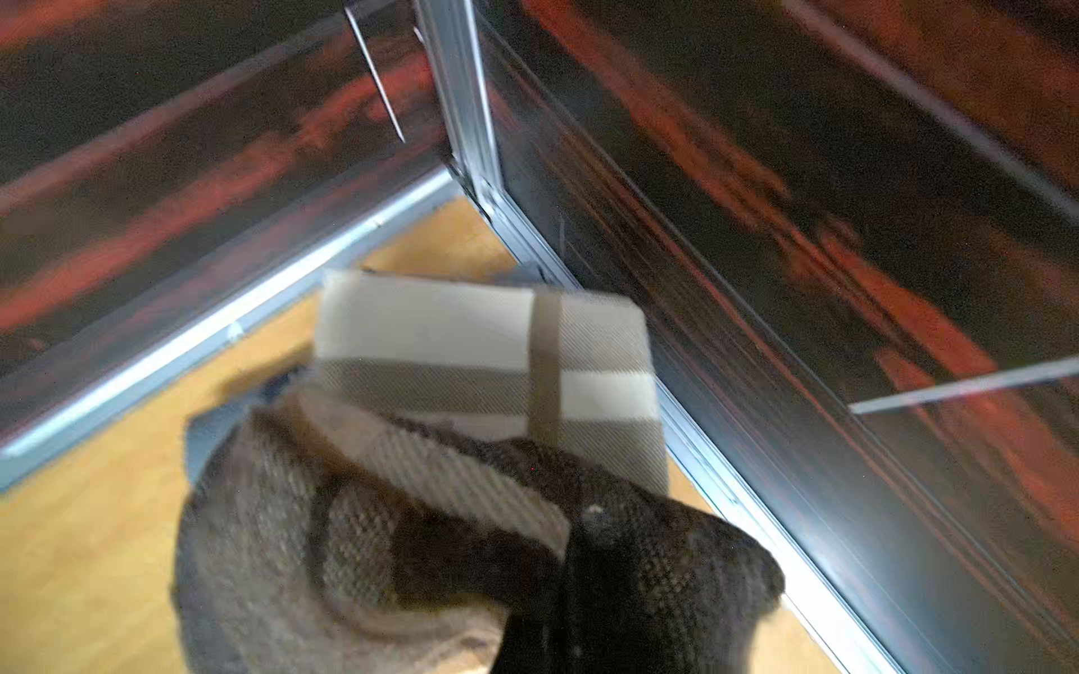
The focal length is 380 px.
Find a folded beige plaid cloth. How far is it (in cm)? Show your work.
Position in the image: (485, 363)
Opposite edges: (320, 300), (658, 400)
Apparent size = sqrt((658 - 320)^2 + (400 - 300)^2) = 352 px
Physical size ≈ 24.3 cm
Depth = focal length * physical size / apparent size = 380 * 24.3 / 352 = 26.2 cm
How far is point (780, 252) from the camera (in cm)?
16.3
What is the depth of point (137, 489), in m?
0.308
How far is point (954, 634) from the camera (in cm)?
21.5
